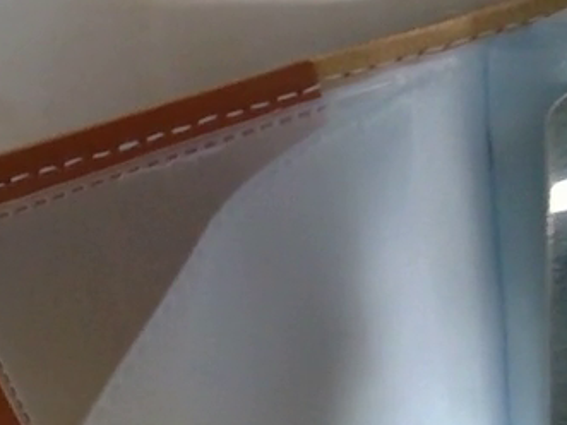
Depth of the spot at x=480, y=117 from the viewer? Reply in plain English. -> That's 8.3 centimetres.
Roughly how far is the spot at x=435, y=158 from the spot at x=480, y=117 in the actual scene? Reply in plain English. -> 0.7 centimetres or so.
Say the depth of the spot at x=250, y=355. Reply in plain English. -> Estimated at 8.5 centimetres.
